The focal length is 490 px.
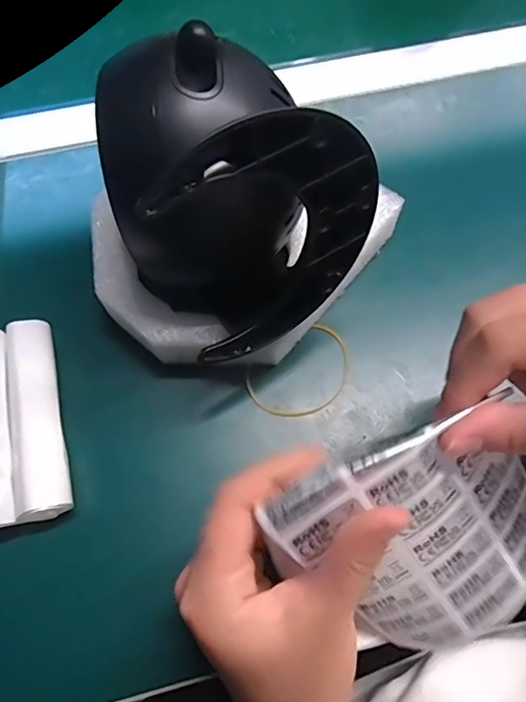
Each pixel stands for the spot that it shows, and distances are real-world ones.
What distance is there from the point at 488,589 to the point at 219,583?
12.9cm

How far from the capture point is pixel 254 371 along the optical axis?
29.7 cm

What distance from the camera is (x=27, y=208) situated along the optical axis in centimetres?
34.4

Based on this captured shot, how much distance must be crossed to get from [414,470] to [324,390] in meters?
0.11

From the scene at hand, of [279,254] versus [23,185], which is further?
[23,185]

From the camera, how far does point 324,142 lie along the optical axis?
0.614 ft

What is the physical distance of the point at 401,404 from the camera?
291 millimetres

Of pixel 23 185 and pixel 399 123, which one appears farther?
pixel 399 123

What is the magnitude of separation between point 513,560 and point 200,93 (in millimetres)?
244

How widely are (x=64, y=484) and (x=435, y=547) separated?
181mm

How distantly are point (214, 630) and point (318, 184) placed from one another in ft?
0.57

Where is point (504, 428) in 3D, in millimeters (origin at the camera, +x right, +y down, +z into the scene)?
(86, 28, 175)

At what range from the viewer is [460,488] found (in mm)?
198

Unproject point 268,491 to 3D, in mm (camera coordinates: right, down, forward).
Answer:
(2, 53, 187)

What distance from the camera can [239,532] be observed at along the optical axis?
0.18 metres

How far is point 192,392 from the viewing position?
0.971 ft

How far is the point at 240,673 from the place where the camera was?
0.18 m

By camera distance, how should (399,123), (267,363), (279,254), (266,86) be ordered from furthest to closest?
1. (399,123)
2. (267,363)
3. (279,254)
4. (266,86)

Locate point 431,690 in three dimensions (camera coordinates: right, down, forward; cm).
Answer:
(10.1, 20.4, 29.8)

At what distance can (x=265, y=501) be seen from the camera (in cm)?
18.8

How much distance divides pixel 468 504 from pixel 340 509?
0.187ft

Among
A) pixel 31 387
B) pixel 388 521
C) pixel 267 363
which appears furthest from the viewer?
pixel 267 363

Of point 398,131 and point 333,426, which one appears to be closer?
point 333,426
